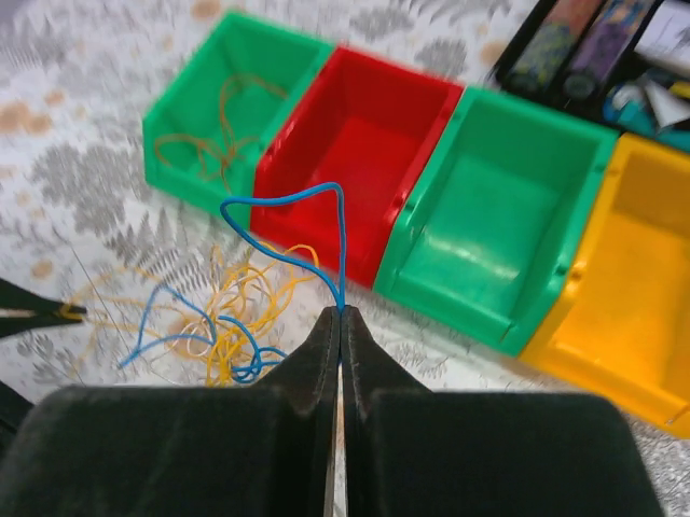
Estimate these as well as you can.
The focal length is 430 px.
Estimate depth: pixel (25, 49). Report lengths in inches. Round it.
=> 21 inches.
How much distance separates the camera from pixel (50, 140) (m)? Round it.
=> The camera is 0.47 metres from pixel (50, 140).
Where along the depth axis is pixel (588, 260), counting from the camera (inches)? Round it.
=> Estimated at 11 inches.
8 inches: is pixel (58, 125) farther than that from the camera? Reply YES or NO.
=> YES
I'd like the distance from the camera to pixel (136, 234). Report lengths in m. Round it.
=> 0.42 metres from the camera.
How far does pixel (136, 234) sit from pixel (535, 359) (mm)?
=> They're about 376 millimetres apart.
